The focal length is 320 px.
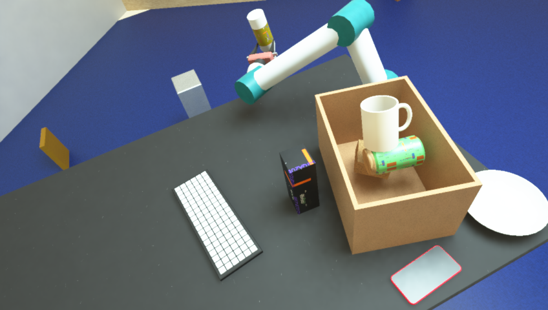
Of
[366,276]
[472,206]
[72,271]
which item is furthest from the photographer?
[72,271]

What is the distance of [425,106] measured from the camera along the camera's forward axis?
0.80 m

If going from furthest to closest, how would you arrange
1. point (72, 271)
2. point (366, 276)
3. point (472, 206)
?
point (72, 271) > point (472, 206) > point (366, 276)

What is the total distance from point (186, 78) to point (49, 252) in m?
1.06

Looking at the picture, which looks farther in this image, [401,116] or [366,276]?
[401,116]

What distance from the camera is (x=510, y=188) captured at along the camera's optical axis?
0.85m

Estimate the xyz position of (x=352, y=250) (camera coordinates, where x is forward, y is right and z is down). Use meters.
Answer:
(0.795, 0.195, 0.237)

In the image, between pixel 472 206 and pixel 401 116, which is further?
pixel 401 116

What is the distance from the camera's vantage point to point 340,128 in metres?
1.00

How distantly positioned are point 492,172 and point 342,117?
424 mm

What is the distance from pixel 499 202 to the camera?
83.7 cm

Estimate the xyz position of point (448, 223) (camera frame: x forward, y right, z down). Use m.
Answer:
(0.751, 0.408, 0.160)

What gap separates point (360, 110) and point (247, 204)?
0.44 metres

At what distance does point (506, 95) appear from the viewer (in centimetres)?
233.3

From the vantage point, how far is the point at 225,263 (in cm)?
83.7

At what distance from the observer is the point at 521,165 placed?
76.73 inches

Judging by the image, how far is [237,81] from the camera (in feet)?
3.49

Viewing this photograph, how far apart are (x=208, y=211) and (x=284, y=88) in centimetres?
60.9

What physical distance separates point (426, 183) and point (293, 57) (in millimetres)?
532

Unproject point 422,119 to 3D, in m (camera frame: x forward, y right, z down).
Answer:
(0.828, 0.384, -0.093)

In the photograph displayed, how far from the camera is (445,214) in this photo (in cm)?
71.5

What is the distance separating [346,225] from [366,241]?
0.07 m
